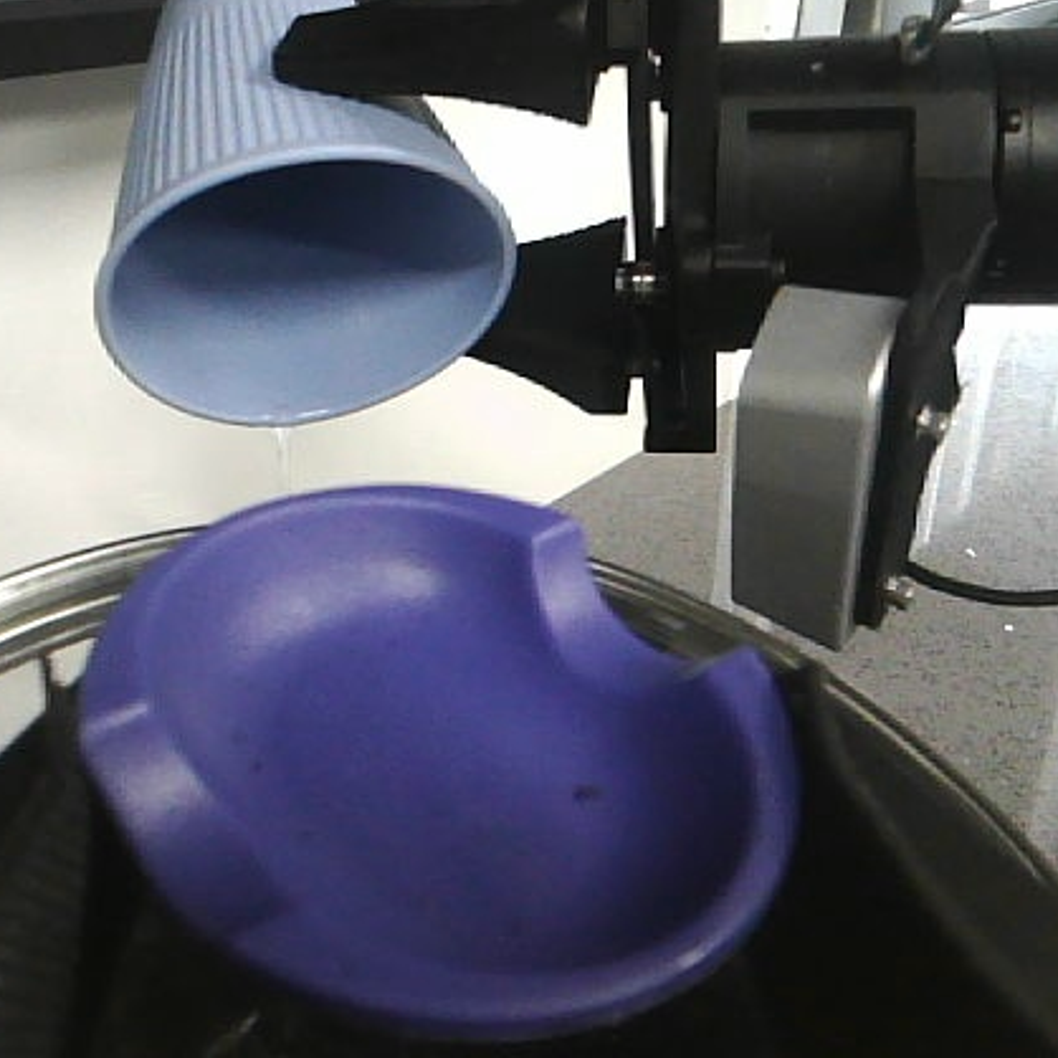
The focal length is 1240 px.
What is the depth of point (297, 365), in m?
0.296
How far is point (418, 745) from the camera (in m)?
0.100
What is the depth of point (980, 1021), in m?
0.068
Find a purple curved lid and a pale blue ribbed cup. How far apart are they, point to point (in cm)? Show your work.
Purple curved lid: pixel (391, 755), depth ≈ 9.9 cm
Pale blue ribbed cup: pixel (312, 254), depth ≈ 31.1 cm
Difference in the image plane ≈ 7.1 cm
Depth difference = 31.1 − 9.9 = 21.2 cm
Distance = √(difference in the image plane² + depth difference²) = √(7.1² + 21.2²) = 22.4 cm
